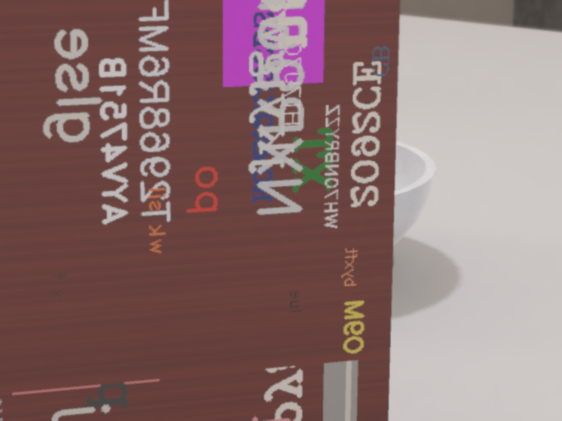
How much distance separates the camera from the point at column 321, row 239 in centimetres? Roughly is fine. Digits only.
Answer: 35
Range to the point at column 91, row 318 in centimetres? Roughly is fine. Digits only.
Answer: 34
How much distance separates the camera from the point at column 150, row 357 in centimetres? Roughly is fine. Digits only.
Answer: 35
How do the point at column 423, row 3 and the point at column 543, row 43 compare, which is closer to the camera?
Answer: point at column 543, row 43
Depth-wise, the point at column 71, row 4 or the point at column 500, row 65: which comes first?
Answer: point at column 71, row 4
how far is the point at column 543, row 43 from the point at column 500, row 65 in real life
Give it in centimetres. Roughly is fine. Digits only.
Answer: 8
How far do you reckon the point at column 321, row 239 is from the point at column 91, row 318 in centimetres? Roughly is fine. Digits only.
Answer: 5
